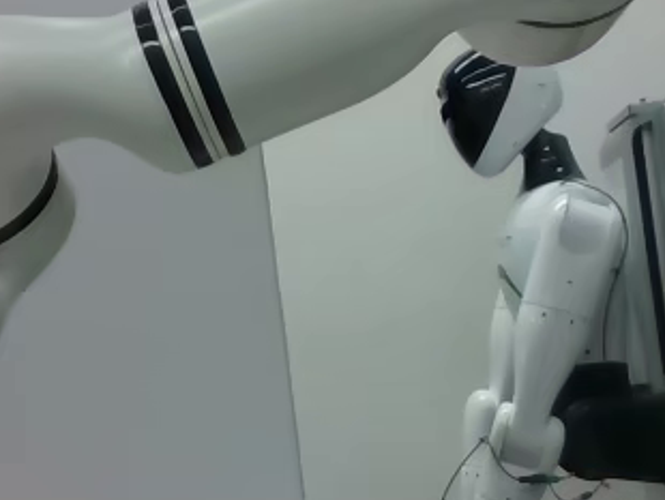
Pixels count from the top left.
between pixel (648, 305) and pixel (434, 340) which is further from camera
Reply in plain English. Of the two, pixel (648, 305) and pixel (434, 340), the farther is pixel (434, 340).
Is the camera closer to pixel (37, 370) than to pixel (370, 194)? yes
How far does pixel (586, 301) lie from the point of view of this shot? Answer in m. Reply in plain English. As far as I can tell, pixel (586, 301) is 1.91 metres from the camera.
